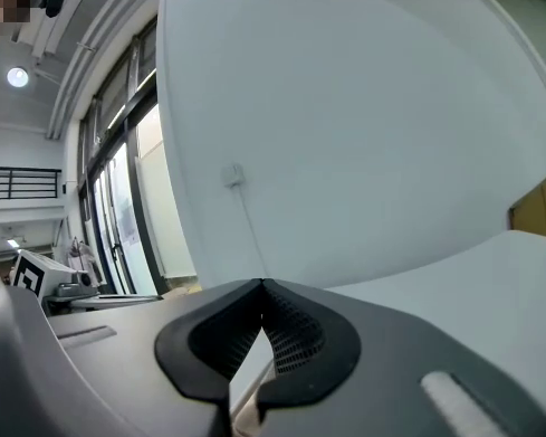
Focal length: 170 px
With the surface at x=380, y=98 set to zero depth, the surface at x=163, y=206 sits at 86.1 centimeters.
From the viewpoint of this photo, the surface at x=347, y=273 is 59.5 centimeters away.
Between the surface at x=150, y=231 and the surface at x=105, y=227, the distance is 111.1 centimeters.
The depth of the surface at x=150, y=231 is 143.0 centimeters.
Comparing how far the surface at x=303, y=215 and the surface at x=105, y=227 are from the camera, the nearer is the surface at x=303, y=215.
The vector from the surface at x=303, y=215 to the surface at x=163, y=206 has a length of 130.5 centimeters.
